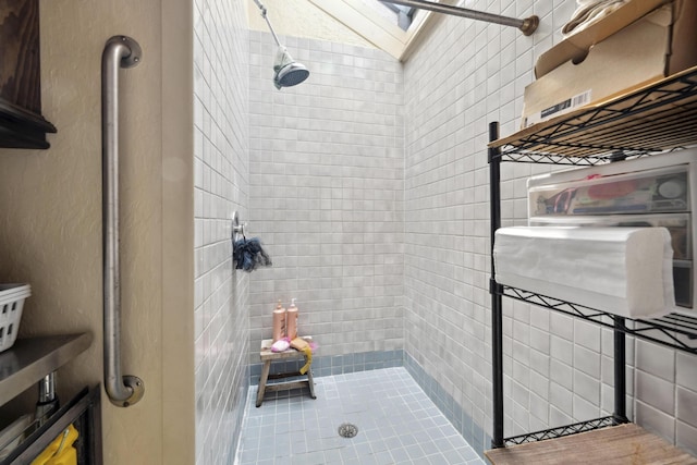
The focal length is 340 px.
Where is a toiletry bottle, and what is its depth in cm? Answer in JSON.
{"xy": [279, 321], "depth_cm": 202.7}
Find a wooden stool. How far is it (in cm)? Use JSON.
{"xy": [279, 356], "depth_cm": 193.0}
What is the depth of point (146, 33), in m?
0.839
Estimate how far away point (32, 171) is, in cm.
80.3
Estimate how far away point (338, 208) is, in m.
2.206
